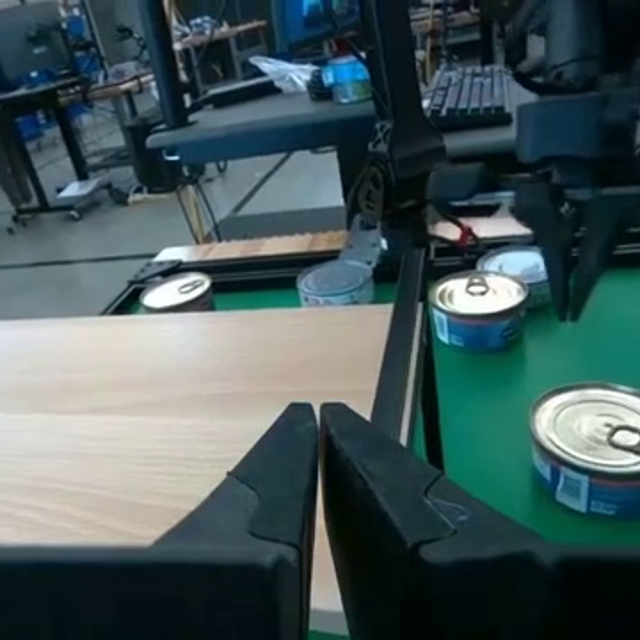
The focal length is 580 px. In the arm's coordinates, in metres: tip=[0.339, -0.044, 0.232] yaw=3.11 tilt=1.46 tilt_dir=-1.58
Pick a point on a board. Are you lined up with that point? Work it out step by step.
Board: at (84, 409)
Where the gripper would land if lowered straight down: below the picture
Error right in the picture: about -0.120 m
Error up in the picture: about 0.157 m
Picture right, in the arm's axes = (cos(yaw), sin(yaw)) = (cos(3.11), sin(3.11)) = (-1.000, 0.032)
Picture up, in the arm's axes = (-sin(yaw), cos(yaw)) = (-0.032, -1.000)
Move = error right * picture right + error up * picture up = -0.120 * (-1.000, 0.032) + 0.157 * (-0.032, -1.000) = (0.115, -0.161) m
Target = tip + move = (0.339, -0.044) + (0.115, -0.161) = (0.454, -0.205) m
Distance to move = sqrt(0.115^2 + (-0.161)^2) = 0.198 m
Lined up (within 0.02 m)? 0.198 >= 0.02, so no
